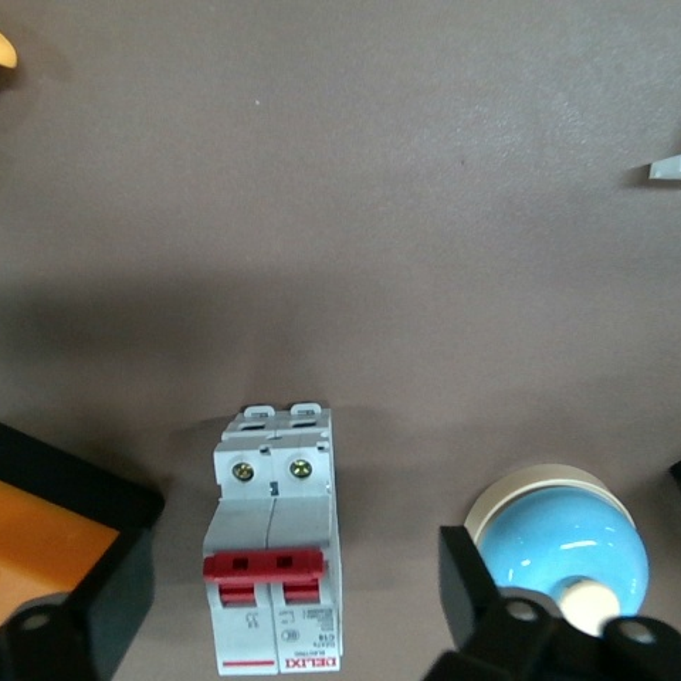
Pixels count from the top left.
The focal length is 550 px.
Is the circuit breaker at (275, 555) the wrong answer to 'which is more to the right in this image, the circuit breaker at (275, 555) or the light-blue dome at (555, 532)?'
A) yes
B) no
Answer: A)
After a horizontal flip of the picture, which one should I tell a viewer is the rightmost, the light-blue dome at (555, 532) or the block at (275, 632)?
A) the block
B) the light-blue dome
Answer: A)
